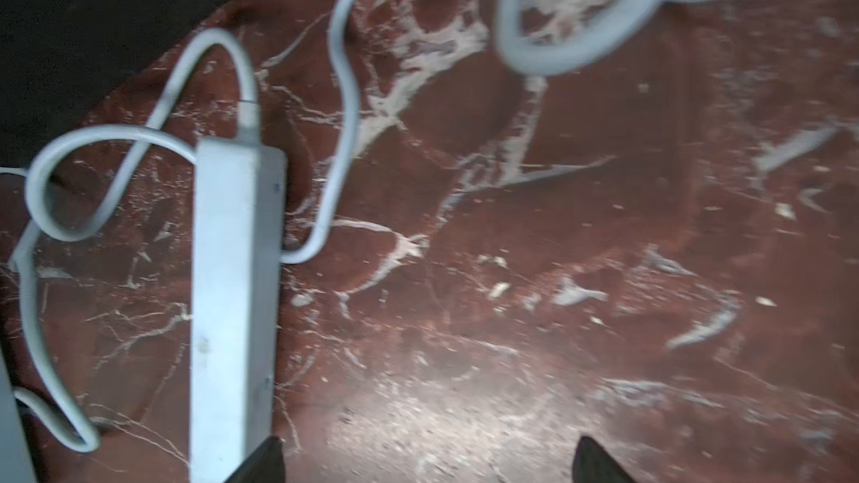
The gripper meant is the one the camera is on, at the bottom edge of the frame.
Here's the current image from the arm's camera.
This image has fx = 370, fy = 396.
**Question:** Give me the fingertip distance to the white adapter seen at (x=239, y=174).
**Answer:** Around 0.141 m.

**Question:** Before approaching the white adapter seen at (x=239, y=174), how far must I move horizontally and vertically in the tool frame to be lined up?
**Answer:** 0.088 m left and 0.039 m up.

